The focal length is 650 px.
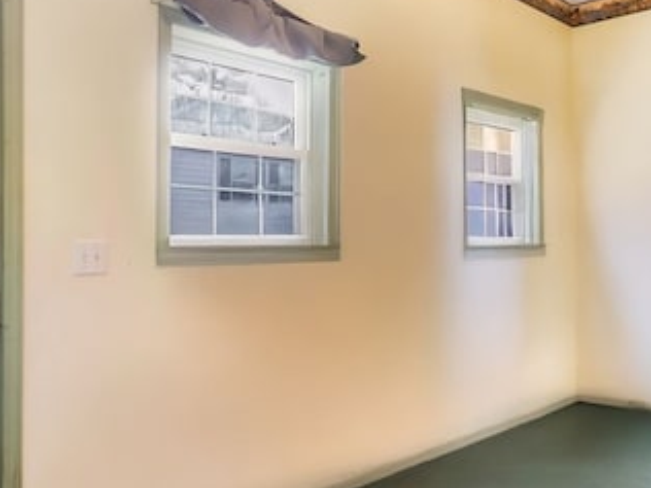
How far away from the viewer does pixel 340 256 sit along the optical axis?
3273mm

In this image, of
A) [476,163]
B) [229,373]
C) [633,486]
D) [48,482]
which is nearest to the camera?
[48,482]

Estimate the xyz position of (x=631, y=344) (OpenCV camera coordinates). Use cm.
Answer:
(234, 77, 498)

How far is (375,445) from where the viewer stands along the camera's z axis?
3470 mm

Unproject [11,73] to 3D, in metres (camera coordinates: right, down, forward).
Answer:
(-1.06, -0.57, 2.15)

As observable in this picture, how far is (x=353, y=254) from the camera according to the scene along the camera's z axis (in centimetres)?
334

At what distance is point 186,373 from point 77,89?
1.18 meters

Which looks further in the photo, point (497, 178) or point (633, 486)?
point (497, 178)

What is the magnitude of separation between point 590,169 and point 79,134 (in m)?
4.13

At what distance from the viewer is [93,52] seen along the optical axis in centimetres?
236

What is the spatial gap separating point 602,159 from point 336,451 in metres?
3.29

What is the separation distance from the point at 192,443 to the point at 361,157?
5.42 ft

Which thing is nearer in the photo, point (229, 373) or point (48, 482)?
point (48, 482)

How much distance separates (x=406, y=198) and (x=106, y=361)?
6.36 ft

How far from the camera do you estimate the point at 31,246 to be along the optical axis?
2191mm

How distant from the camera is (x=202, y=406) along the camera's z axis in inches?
106

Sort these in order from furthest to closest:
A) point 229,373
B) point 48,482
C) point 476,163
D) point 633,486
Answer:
point 476,163 > point 633,486 > point 229,373 > point 48,482

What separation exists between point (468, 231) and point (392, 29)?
140 centimetres

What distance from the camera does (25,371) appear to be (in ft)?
7.15

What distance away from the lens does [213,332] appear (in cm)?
272

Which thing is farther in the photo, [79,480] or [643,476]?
[643,476]

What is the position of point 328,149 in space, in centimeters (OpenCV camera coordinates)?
(1, -47, 323)

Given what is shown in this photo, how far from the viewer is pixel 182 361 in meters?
2.61
